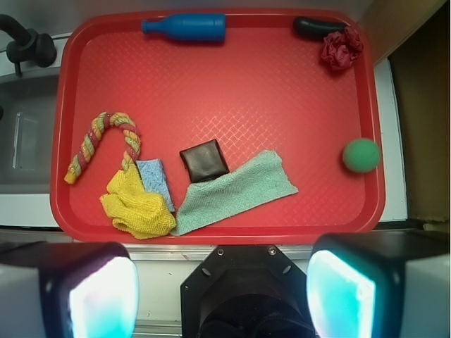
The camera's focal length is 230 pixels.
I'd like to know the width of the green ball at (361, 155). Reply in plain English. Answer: Just about 45 mm.
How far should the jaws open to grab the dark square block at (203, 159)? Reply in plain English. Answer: It's about 46 mm across.
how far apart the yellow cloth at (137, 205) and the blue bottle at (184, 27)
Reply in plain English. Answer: ~239 mm
